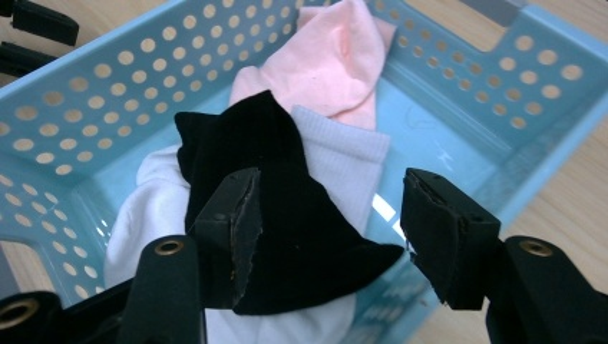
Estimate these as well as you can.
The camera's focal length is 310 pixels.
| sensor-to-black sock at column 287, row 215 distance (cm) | 17.5 |
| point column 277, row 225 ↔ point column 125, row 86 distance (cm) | 13.0 |
